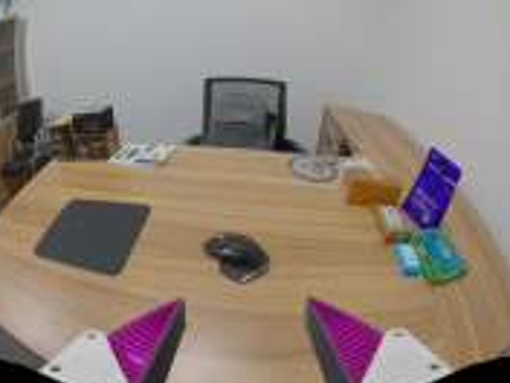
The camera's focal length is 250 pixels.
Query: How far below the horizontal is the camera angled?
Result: 35°
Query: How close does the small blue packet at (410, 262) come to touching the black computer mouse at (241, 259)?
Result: 28 cm
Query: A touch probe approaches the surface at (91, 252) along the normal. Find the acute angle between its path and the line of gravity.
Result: 0°
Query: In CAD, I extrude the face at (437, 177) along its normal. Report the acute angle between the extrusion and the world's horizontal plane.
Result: 11°
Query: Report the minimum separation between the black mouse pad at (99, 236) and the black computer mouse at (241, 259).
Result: 15 cm
